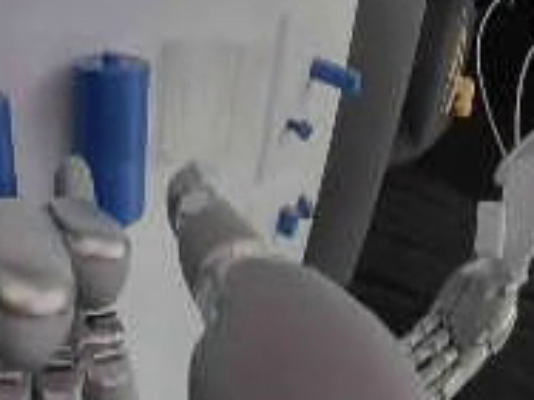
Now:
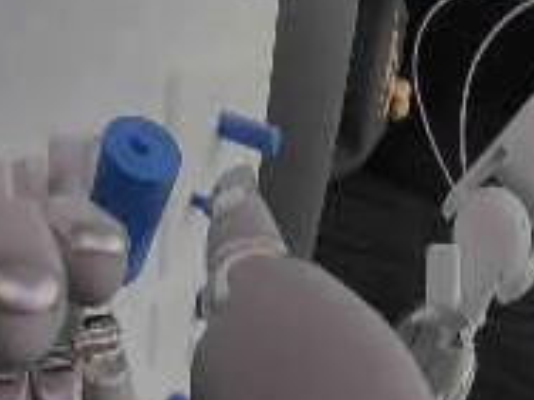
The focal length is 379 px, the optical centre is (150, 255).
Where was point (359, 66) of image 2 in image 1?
[426, 57]
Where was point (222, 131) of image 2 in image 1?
[311, 71]
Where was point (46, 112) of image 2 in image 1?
[201, 18]
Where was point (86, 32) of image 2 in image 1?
out of view
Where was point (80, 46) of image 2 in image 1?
out of view
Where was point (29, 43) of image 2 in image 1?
out of view
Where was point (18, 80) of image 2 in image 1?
out of view
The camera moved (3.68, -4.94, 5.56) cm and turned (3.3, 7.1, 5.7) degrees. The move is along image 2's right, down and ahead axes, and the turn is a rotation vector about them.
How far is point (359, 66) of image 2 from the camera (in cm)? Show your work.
Same point in image 1: (426, 57)
Lens distortion: too large to triangulate
Estimated depth ~ 118.7 cm
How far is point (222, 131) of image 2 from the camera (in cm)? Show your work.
Same point in image 1: (311, 71)
Lens distortion: too large to triangulate
Estimated depth ~ 25.8 cm
